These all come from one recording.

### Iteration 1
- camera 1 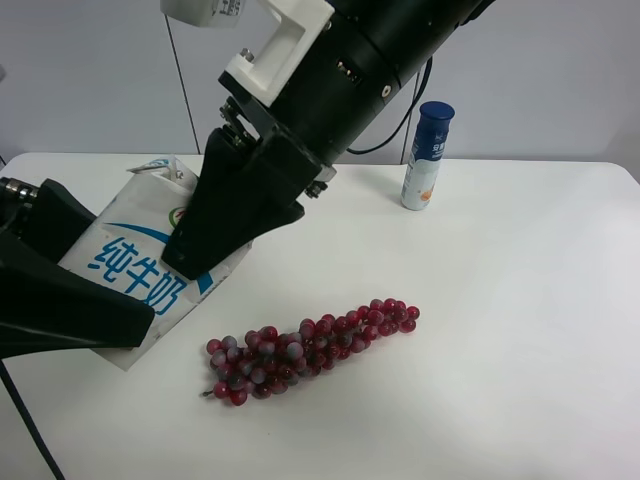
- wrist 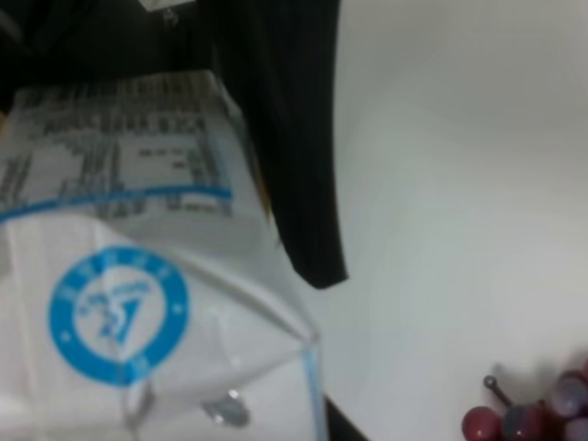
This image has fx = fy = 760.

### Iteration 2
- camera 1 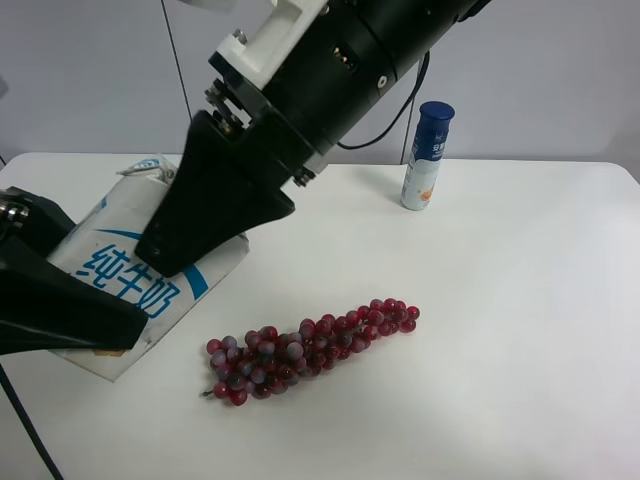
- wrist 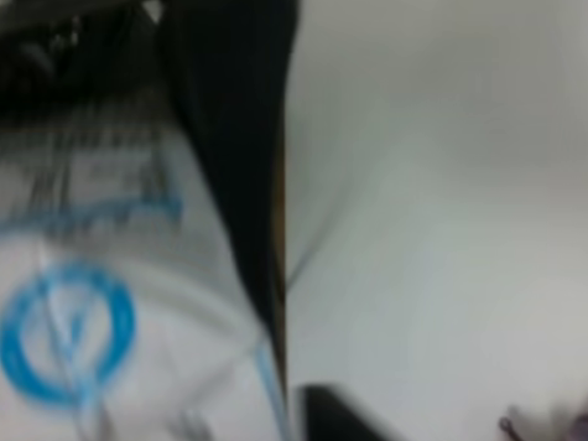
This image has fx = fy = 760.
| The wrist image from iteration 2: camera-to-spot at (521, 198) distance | 36.5 centimeters. |
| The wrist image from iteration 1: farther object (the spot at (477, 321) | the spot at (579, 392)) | The spot at (477, 321). |
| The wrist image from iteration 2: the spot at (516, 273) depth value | 36.0 centimeters. |
